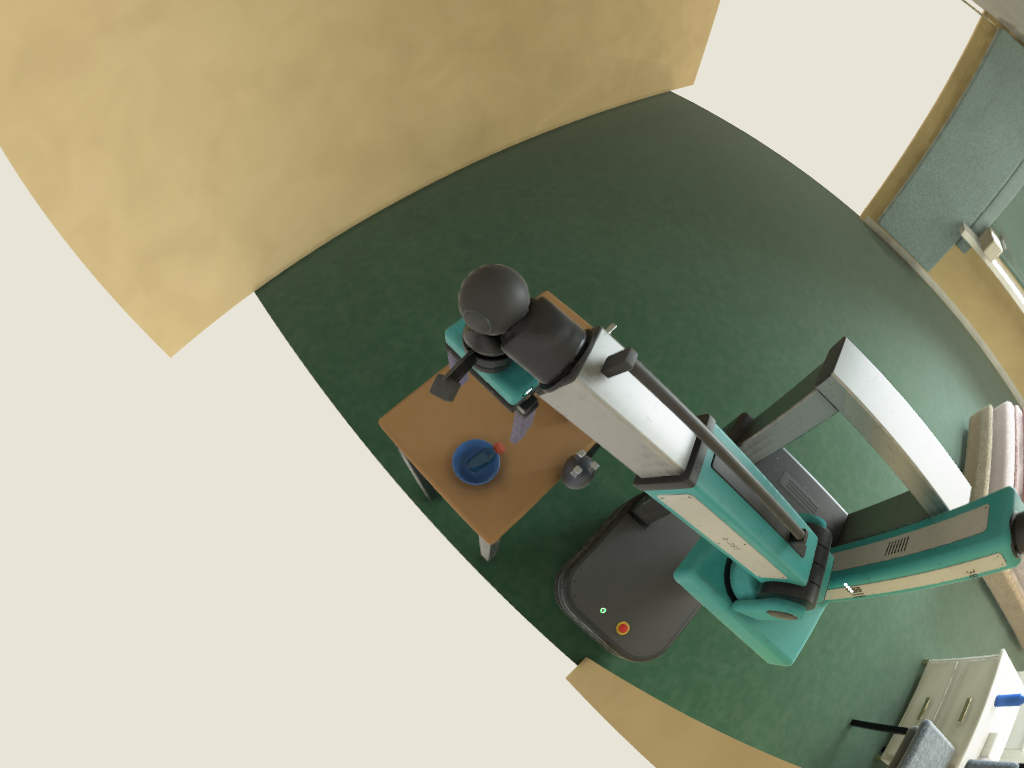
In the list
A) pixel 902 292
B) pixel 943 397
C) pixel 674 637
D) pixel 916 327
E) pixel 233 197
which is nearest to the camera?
pixel 674 637

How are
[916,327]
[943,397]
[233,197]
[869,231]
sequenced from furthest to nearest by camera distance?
1. [869,231]
2. [916,327]
3. [943,397]
4. [233,197]

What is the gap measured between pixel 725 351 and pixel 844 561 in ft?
5.51

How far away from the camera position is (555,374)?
0.42 meters

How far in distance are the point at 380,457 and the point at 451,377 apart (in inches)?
55.78

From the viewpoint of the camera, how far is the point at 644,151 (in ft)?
9.93

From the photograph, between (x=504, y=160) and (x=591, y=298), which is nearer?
(x=591, y=298)

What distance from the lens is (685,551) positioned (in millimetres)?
1370

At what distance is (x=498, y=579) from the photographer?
1.55 meters

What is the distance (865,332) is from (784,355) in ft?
3.28

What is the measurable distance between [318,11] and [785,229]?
3426 mm

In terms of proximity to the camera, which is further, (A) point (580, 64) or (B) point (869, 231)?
(B) point (869, 231)

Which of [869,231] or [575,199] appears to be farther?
[869,231]

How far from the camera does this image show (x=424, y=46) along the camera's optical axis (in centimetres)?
175.7

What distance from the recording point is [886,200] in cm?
271.2

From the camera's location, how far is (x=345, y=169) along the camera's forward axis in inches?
80.59

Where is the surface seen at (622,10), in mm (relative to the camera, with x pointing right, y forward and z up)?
(893, 2400, 3018)

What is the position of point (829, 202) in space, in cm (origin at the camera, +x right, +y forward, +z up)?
(314.1, 309.5, 179.6)

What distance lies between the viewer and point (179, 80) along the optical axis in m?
1.01

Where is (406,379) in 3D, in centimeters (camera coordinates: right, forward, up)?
(-49.1, 192.9, 2.1)

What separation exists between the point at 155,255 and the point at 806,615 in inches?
107.03

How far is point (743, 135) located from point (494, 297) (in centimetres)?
471.2

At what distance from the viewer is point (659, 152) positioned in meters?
3.05
